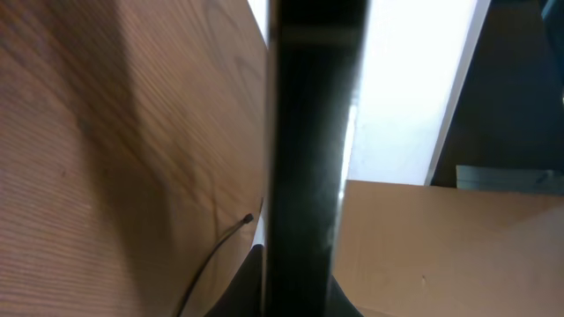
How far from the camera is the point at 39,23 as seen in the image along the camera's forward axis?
0.702ft

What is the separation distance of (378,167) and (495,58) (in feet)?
1.878

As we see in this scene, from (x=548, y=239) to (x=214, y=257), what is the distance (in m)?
0.922

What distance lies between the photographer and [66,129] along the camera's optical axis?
0.781ft

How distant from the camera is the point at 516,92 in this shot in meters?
0.962

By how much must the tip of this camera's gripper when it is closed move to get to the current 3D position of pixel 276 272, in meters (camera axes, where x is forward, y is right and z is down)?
(-0.038, -0.001, -0.011)

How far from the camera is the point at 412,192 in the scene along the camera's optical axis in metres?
0.981

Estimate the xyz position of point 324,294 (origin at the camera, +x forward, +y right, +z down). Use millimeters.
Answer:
(59, 8, 28)

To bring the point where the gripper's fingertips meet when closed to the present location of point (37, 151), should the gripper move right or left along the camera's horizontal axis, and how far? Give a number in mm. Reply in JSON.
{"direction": "left", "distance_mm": 191}

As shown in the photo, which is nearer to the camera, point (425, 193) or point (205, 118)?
point (205, 118)

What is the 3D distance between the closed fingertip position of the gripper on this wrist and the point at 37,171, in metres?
0.231

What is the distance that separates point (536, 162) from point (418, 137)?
517 mm

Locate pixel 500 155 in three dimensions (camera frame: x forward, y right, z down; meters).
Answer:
(0.965, 0.738, -0.013)

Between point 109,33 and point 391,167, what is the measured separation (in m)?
0.839

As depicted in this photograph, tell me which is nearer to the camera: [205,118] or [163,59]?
[163,59]

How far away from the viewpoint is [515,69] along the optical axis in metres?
0.967

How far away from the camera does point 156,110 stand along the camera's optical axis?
1.075 ft

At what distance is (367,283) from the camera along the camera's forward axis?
2.959 feet

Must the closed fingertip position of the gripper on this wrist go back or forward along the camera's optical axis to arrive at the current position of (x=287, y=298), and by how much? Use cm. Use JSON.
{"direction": "back", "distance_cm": 3.6}

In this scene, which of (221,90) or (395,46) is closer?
(221,90)

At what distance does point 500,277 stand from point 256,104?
82.7cm

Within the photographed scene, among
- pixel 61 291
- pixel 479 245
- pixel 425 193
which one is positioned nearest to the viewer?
pixel 61 291

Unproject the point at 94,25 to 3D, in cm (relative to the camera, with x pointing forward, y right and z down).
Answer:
(25.3, -16.9, -12.0)

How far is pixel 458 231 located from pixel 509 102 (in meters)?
0.484

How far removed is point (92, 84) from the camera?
10.03 inches

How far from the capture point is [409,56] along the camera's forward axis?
0.535m

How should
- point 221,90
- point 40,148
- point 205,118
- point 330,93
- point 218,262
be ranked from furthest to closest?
point 218,262, point 221,90, point 205,118, point 40,148, point 330,93
